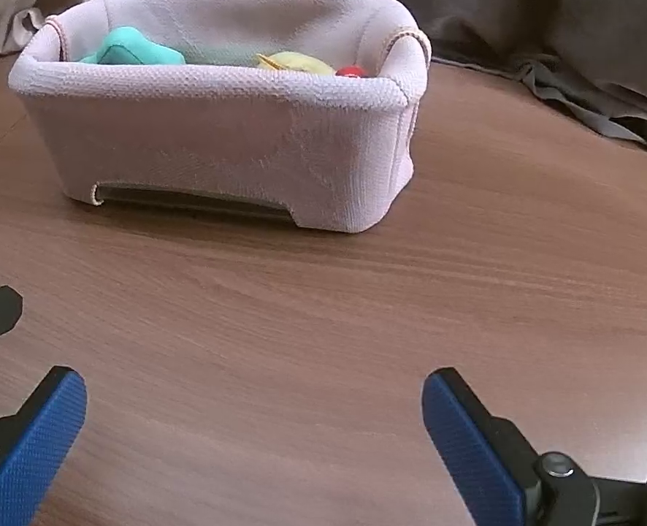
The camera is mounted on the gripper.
<question>What is the direct line distance between the point at (71,236) and the point at (384,223)? Measure in centimetres.</question>
<answer>19.6 cm</answer>
<question>The point at (299,248) — depth? Measure in centimetres.</question>
<answer>25.8 cm</answer>
<question>What is the true 3D distance from the point at (631,340) to the point at (299,248)? Measure in centimetres.</question>
<answer>21.6 cm</answer>
<question>I want to know how far the point at (407,210) is from the point at (607,253). Measure in centimetres.</question>
<answer>15.6 cm</answer>
